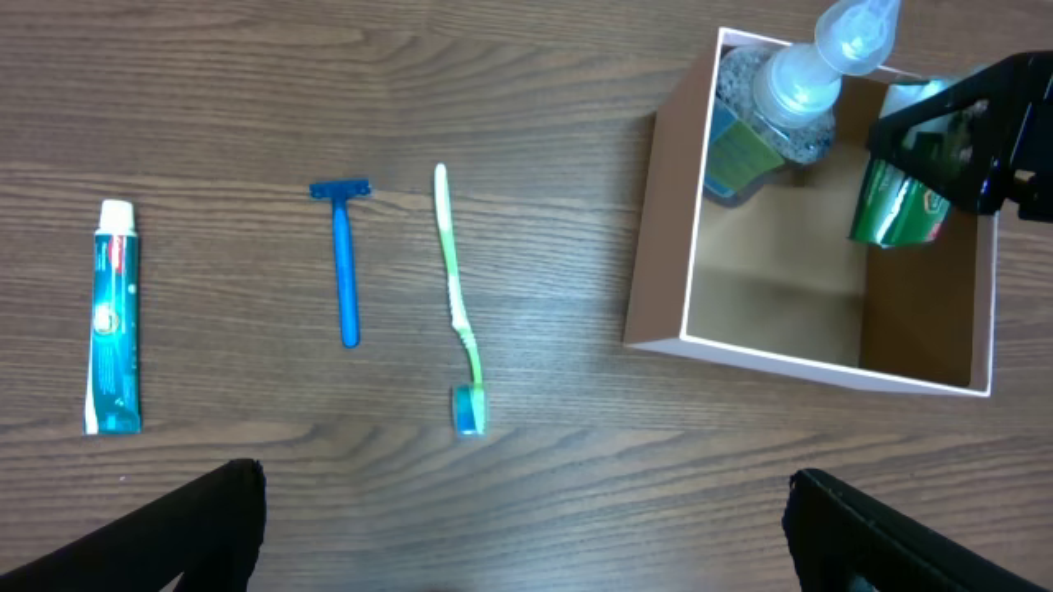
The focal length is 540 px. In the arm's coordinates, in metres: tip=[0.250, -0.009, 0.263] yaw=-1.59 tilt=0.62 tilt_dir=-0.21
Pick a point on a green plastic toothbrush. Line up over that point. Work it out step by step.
Green plastic toothbrush: at (469, 395)
Going straight down, the gripper lands at: (473, 406)
Gap right in the picture ≈ -0.003 m
Gap up in the picture ≈ 0.008 m
Picture right, in the arm's axes = (cos(yaw), sin(yaw)) = (cos(-1.59), sin(-1.59)) = (-0.019, -1.000)
Picture up, in the arm's axes = (-sin(yaw), cos(yaw)) = (1.000, -0.019)
Move = gap right × picture right + gap up × picture up = -0.003 × (-0.019, -1.000) + 0.008 × (1.000, -0.019) = (0.008, 0.003) m
Goal = tip + move = (0.250, -0.009) + (0.008, 0.003) = (0.258, -0.006) m
Length of the move = √(0.008² + 0.003²) = 0.009 m
Lined up before moving (within 0.02 m)? 0.009 < 0.02, so yes
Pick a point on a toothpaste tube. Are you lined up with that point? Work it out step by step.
Toothpaste tube: at (111, 400)
Going straight down, the gripper lands at: (473, 406)
Gap right in the picture ≈ -0.225 m
Gap up in the picture ≈ 0.003 m
Picture right, in the arm's axes = (cos(yaw), sin(yaw)) = (cos(-1.59), sin(-1.59)) = (-0.019, -1.000)
Picture up, in the arm's axes = (-sin(yaw), cos(yaw)) = (1.000, -0.019)
Move = gap right × picture right + gap up × picture up = -0.225 × (-0.019, -1.000) + 0.003 × (1.000, -0.019) = (0.007, 0.225) m
Goal = tip + move = (0.250, -0.009) + (0.007, 0.225) = (0.257, 0.216) m
Length of the move = √(0.007² + 0.225²) = 0.225 m
Lined up (within 0.02 m)? 0.225 ≥ 0.02, so no
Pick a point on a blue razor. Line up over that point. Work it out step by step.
Blue razor: at (338, 191)
Going straight down, the gripper lands at: (473, 406)
Gap right in the picture ≈ -0.097 m
Gap up in the picture ≈ 0.145 m
Picture right, in the arm's axes = (cos(yaw), sin(yaw)) = (cos(-1.59), sin(-1.59)) = (-0.019, -1.000)
Picture up, in the arm's axes = (-sin(yaw), cos(yaw)) = (1.000, -0.019)
Move = gap right × picture right + gap up × picture up = -0.097 × (-0.019, -1.000) + 0.145 × (1.000, -0.019) = (0.147, 0.094) m
Goal = tip + move = (0.250, -0.009) + (0.147, 0.094) = (0.397, 0.085) m
Length of the move = √(0.147² + 0.094²) = 0.174 m
Lined up before moving (within 0.02 m)? 0.174 ≥ 0.02, so no
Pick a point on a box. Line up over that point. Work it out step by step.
Box: at (769, 296)
Going straight down, the gripper lands at: (473, 406)
Gap right in the picture ≈ 0.219 m
Gap up in the picture ≈ 0.080 m
Picture right, in the arm's axes = (cos(yaw), sin(yaw)) = (cos(-1.59), sin(-1.59)) = (-0.019, -1.000)
Picture up, in the arm's axes = (-sin(yaw), cos(yaw)) = (1.000, -0.019)
Move = gap right × picture right + gap up × picture up = 0.219 × (-0.019, -1.000) + 0.080 × (1.000, -0.019) = (0.076, -0.221) m
Goal = tip + move = (0.250, -0.009) + (0.076, -0.221) = (0.326, -0.230) m
Length of the move = √(0.076² + (-0.221)²) = 0.234 m
Lined up before moving (within 0.02 m)? 0.234 ≥ 0.02, so no
